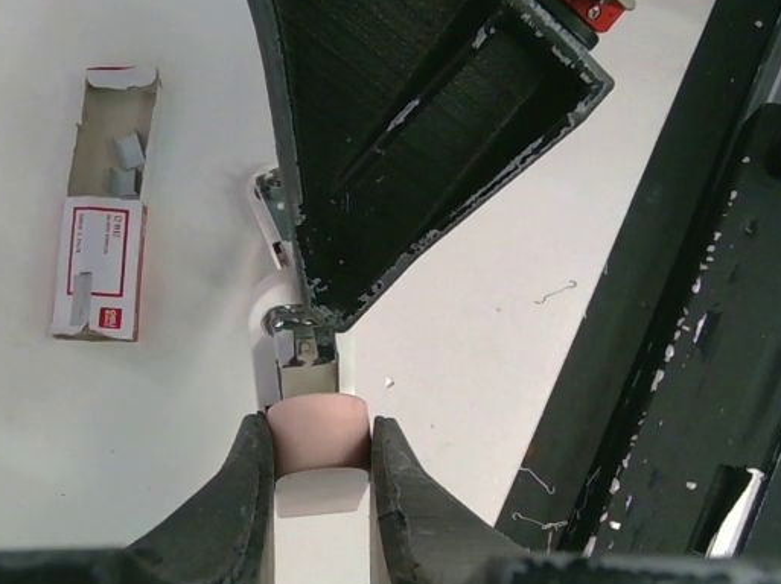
Question: Is the width of the box at (102, 216) above 9 centimeters? Write 1 for yes and 0 for no.
Answer: 0

Question: What's the camera's distance to the box at (102, 216)?
Answer: 30.9 centimeters

